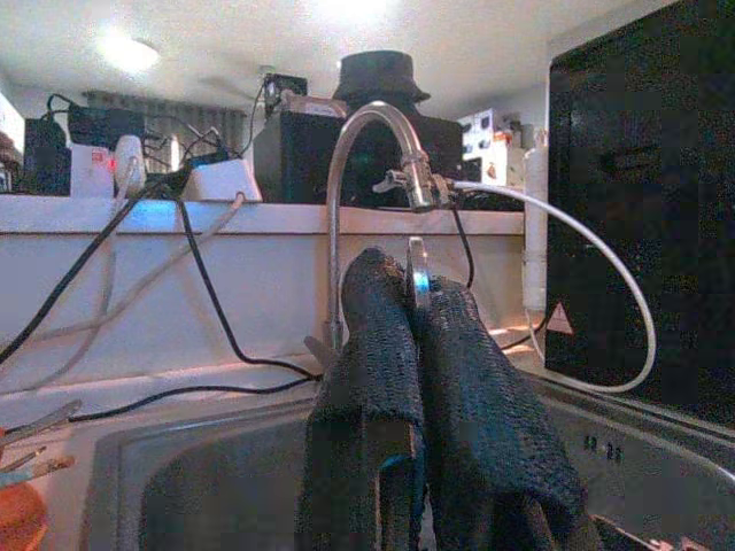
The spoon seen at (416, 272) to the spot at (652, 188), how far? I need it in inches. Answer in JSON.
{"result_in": 21.5}

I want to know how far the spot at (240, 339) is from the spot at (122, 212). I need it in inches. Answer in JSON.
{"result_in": 7.9}

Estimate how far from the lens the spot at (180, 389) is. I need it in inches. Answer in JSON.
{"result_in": 21.1}

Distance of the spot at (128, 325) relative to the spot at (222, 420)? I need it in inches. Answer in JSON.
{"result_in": 5.8}

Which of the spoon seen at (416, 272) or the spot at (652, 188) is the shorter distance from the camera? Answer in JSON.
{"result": "spoon seen at (416, 272)"}

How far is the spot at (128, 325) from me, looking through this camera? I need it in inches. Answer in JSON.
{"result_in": 20.0}

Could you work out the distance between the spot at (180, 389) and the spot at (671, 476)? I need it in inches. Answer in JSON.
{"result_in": 20.6}

